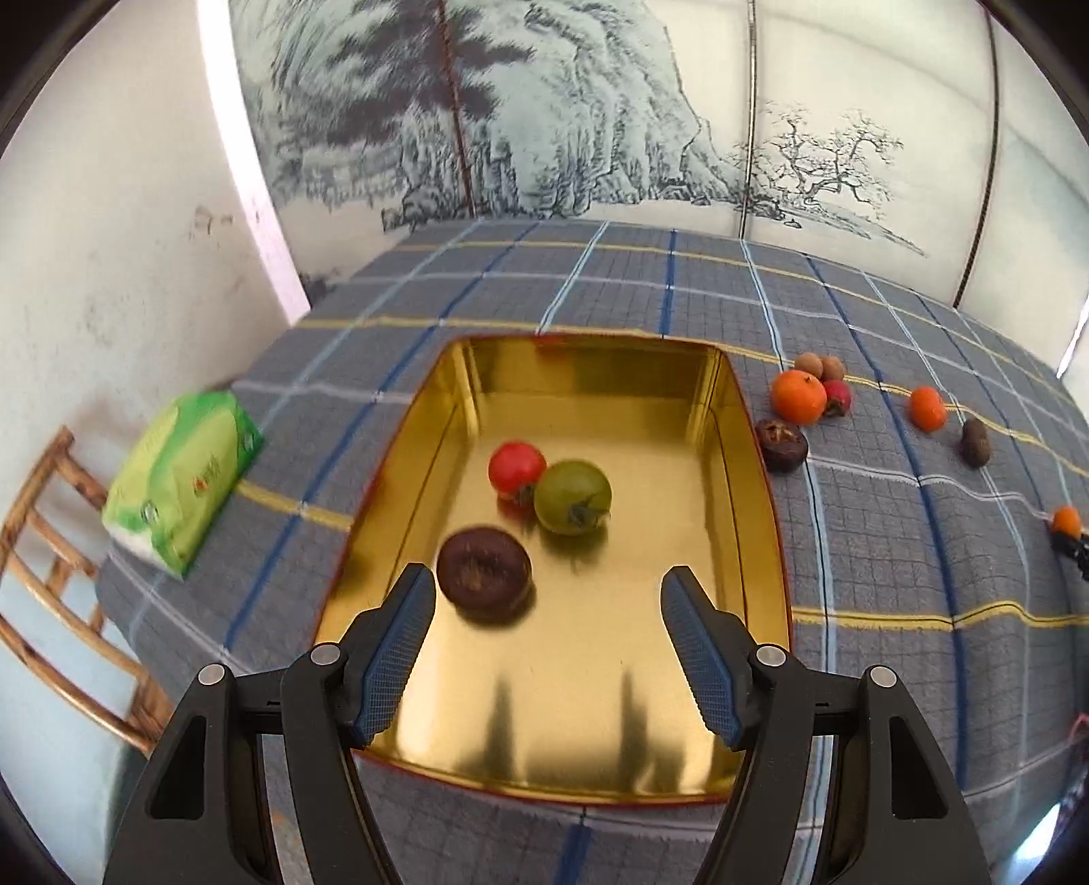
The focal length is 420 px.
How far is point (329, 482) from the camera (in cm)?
25.0
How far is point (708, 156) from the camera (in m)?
0.521
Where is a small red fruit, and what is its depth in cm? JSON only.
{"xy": [838, 397], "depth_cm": 24.3}
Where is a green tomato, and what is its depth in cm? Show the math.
Location: (572, 497)
Edge pixels: (572, 459), (572, 538)
Size in pixels = 538 - 459 = 79 px
Physical size ~ 3.8 cm
Depth = focal length * physical size / size in pixels = 420 * 3.8 / 79 = 20.2 cm
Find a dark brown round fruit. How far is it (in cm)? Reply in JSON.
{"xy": [485, 576], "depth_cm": 17.4}
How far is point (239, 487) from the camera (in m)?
0.251
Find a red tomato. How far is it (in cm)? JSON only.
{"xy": [516, 468], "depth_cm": 21.3}
